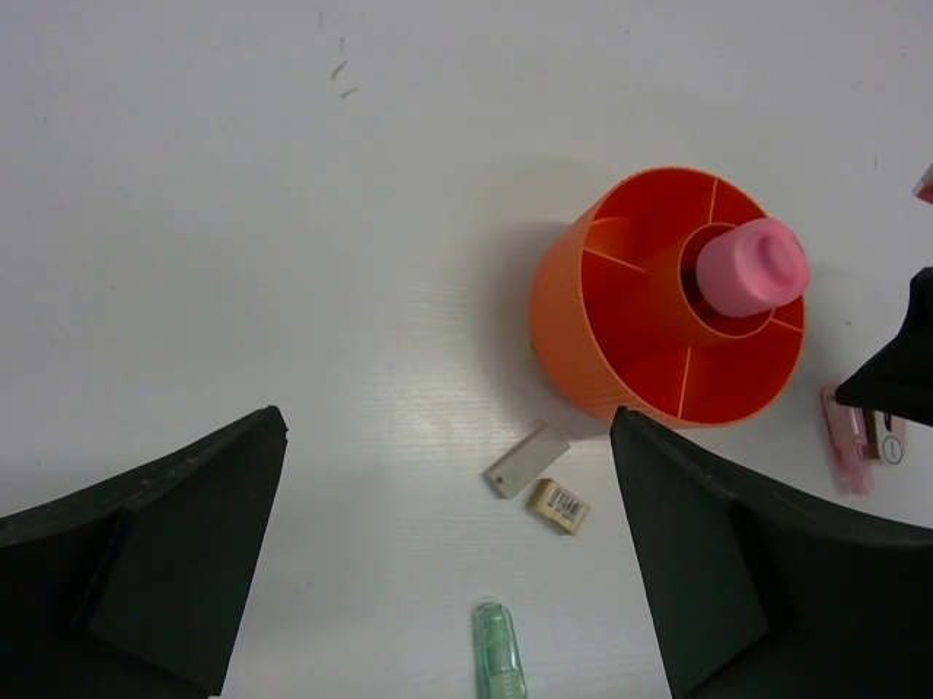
If two balls were rolled at equal speed straight from the camera, one to the stapler and one to the pink cylinder at pixel (751, 265), which object would be hit later, the stapler or the pink cylinder at pixel (751, 265)?
Answer:
the stapler
After exchanging the positions of the pink cylinder at pixel (751, 265) and the stapler, would the camera see the stapler as the nearer of the two?
Answer:
yes
Suppose the picture is drawn on a screen starting at its bottom row. Which shows up first, the pink cylinder at pixel (751, 265) or the stapler?
Answer:
the stapler
